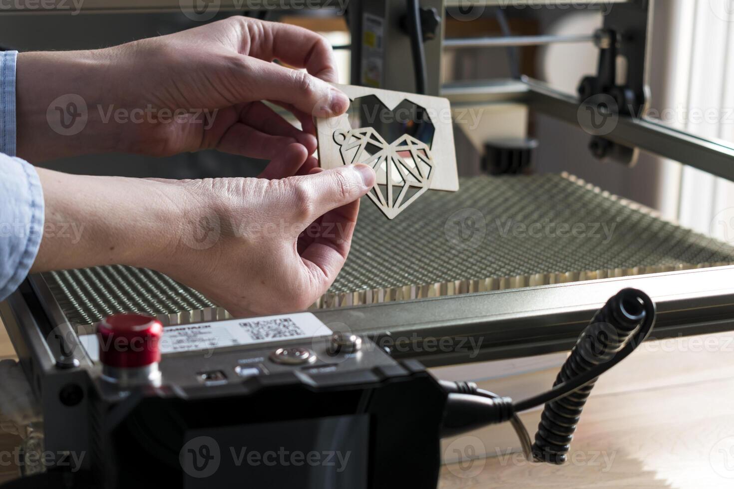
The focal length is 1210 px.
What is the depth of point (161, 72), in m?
0.897
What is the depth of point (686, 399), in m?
0.874
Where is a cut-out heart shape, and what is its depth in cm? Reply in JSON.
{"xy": [392, 143], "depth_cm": 87.2}
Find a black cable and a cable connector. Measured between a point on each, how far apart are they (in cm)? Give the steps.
Black cable: pixel (568, 382), depth ≈ 62.7 cm
Cable connector: pixel (474, 412), depth ≈ 61.1 cm
Difference across the image ≈ 5.2 cm
Depth difference = 62.7 - 61.1 = 1.6 cm
Straight-line distance = √(difference across the image² + depth difference²) = √(5.2² + 1.6²) = 5.4 cm
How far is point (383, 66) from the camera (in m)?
1.122
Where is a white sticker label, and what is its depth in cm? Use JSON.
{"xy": [229, 334], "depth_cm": 62.6}
